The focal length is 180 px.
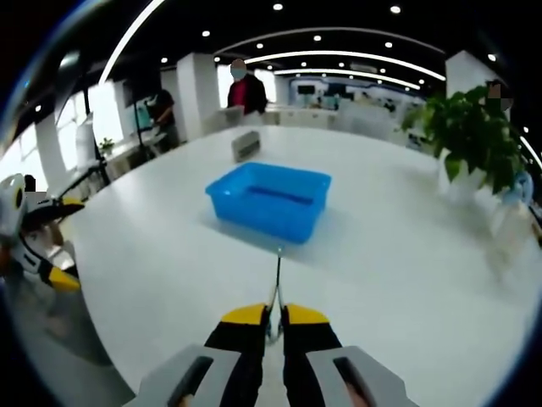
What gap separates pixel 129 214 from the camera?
320 mm

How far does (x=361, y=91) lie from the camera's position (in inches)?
146.38

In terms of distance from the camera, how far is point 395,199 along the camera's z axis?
315 mm

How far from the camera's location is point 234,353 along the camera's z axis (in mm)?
52

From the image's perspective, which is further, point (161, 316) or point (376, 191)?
point (376, 191)

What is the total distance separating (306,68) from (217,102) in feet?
9.757

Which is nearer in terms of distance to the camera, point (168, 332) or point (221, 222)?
point (168, 332)

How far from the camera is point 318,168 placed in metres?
0.441

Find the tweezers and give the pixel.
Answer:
[278, 271]

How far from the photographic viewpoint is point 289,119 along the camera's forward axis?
99.27 inches

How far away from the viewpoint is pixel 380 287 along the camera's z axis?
17.0 centimetres

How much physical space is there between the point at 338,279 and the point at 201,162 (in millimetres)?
533

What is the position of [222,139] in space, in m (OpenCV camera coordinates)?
(-0.254, -0.377, 0.808)

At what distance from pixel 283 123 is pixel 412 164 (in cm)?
248.0

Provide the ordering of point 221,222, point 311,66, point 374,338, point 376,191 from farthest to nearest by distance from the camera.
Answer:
point 311,66
point 376,191
point 221,222
point 374,338

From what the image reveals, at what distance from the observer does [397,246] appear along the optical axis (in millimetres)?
217

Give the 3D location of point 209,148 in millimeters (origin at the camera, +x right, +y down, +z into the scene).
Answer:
(-267, -279, 681)

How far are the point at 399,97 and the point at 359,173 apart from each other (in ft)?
17.540
